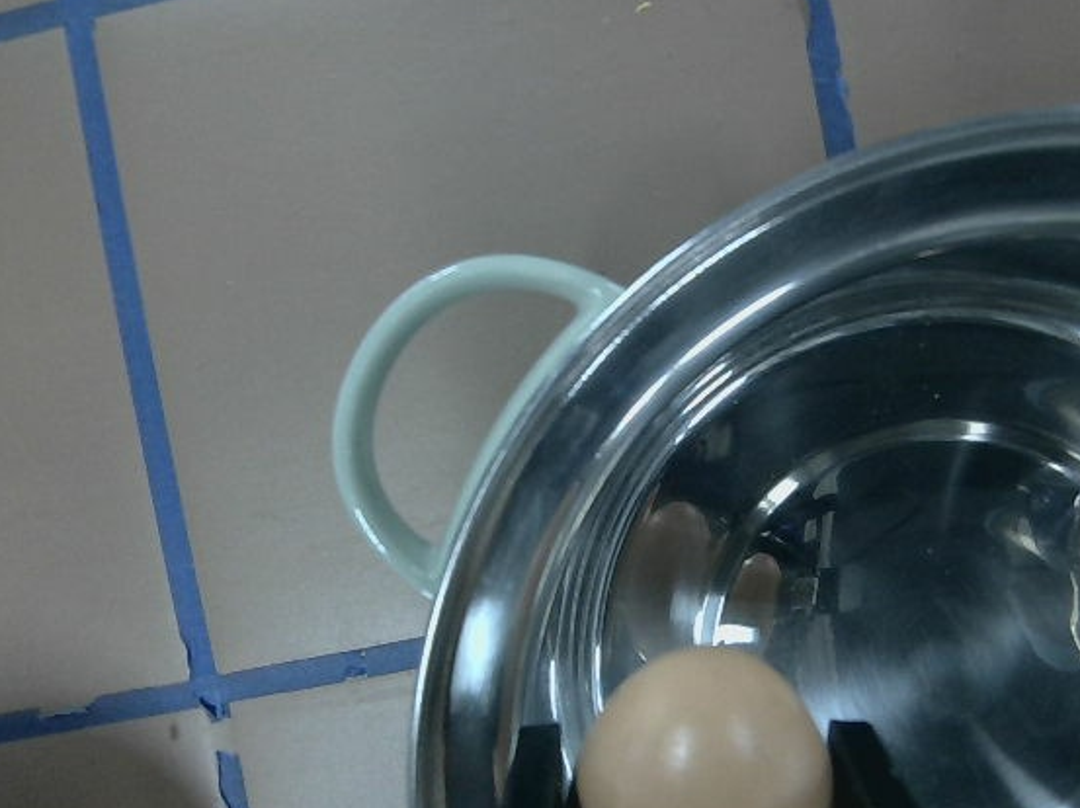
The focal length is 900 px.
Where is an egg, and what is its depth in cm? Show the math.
Pixel: (706, 783)
Endpoints: (577, 784), (830, 784)
Span in the image = 830 − 577 = 253 px
Actual span ≈ 4.0 cm
Distance = focal length × actual span ÷ span in the image = 900 × 4.0 ÷ 253 = 14.2 cm
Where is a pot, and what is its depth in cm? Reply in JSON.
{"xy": [901, 442], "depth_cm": 23.6}
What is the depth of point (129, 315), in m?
0.304
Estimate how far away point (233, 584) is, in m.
0.304
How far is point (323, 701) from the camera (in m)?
0.303
